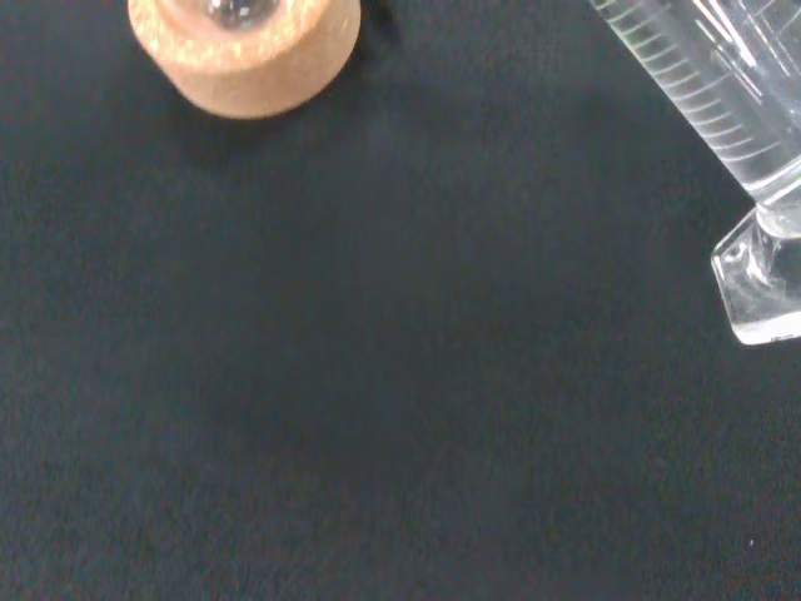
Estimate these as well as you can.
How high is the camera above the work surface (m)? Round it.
It's 0.24 meters up.

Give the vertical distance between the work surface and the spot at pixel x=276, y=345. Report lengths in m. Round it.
Its height is 0.00 meters.

